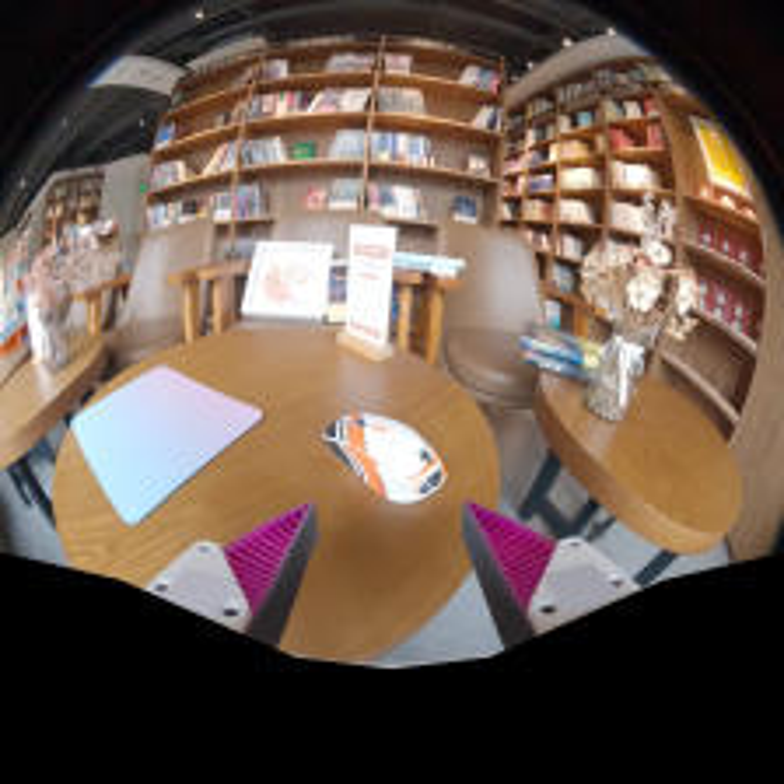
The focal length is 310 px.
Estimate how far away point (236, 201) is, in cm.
150.6
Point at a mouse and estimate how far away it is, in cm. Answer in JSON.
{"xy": [386, 456], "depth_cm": 25.6}
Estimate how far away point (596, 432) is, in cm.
37.0
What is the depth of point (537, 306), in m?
1.098
